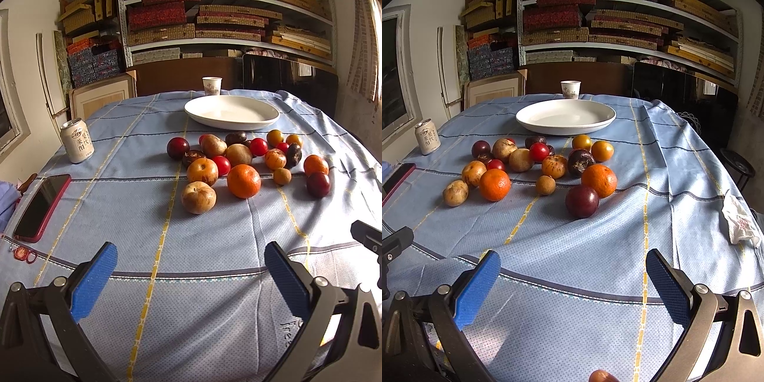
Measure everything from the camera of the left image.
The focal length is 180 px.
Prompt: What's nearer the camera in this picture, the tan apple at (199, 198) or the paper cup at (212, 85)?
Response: tan apple

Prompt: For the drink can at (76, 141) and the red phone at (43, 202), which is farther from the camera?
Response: drink can

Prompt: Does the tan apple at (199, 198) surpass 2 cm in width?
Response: yes

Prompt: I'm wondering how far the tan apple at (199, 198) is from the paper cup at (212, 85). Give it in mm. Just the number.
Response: 542

